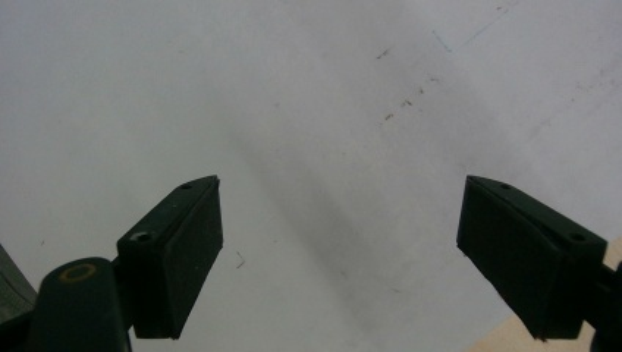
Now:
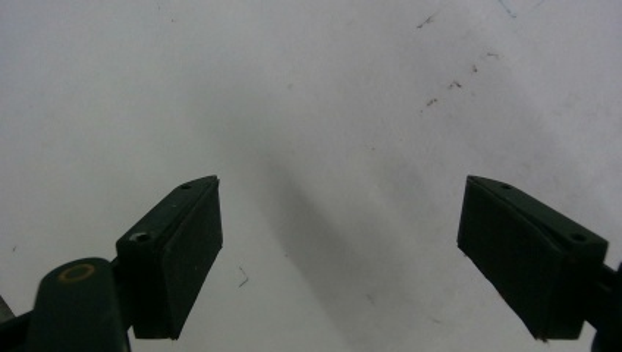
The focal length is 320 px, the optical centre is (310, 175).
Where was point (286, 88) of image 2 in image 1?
[274, 106]
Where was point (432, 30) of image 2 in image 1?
[388, 60]
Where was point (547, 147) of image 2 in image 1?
[478, 151]
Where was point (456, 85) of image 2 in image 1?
[408, 104]
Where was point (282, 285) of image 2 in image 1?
[272, 266]
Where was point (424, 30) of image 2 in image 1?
[382, 60]
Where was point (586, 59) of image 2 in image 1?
[503, 84]
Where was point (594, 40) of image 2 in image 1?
[508, 70]
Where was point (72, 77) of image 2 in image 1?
[94, 96]
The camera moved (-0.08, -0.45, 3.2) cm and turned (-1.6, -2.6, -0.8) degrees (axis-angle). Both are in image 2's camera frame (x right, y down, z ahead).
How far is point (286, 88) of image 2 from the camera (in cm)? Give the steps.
Same point in image 1: (274, 106)
Lens distortion: small
Corrected for the turn = (274, 106) rotated by (1.6, 2.6, 0.8) degrees = (289, 96)
Parallax in y = 96 - 88 = 8 px, too small to triangulate
Depth ~ 13.2 cm
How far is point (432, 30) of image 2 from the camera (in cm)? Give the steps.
Same point in image 1: (388, 60)
Lens distortion: small
Corrected for the turn = (388, 60) rotated by (1.6, 2.6, 0.8) degrees = (406, 50)
Parallax in x = 406 - 432 = -26 px
Pixels from centre = 406 - 310 = 96 px
Depth = (focal length * move right - pixels from centre * move ahead) / parallax = (320 * (-0.08) - 96 * 3.2) / (-26) = (-25.6 - 307.2) / (-26) = -332.8 / (-26) = 12.8 cm
